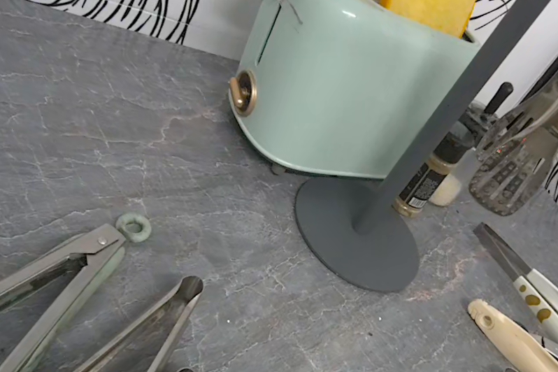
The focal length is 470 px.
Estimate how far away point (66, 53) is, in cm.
42.3
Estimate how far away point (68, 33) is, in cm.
44.3
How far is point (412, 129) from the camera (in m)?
0.476
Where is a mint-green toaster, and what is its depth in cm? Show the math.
Position in the image: (345, 79)
Edges: (278, 163), (377, 4)
Size in pixels = √((377 - 278)² + (163 - 4)²) = 187 px
Actual size ≈ 15.3 cm
Depth = focal length × actual size / size in pixels = 470 × 15.3 / 187 = 38.5 cm
